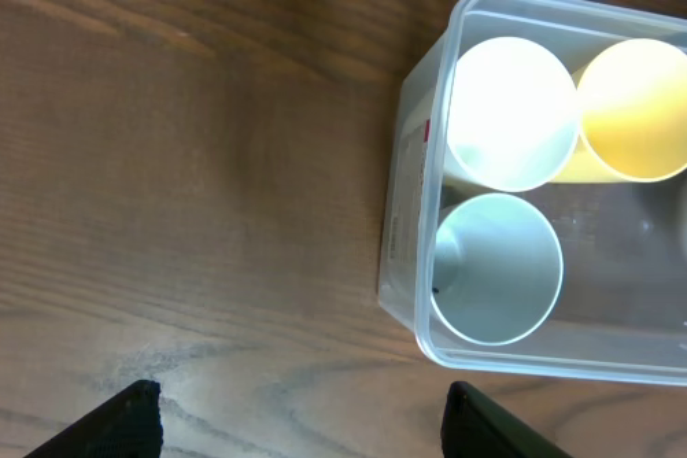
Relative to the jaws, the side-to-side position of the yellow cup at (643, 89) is 20 centimeters right.
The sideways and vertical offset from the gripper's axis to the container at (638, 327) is 26 centimeters right and 13 centimeters down.
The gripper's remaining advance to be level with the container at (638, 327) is 21 centimeters.
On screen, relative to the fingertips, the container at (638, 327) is higher.
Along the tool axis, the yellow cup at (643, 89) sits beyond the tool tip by 19 centimeters.
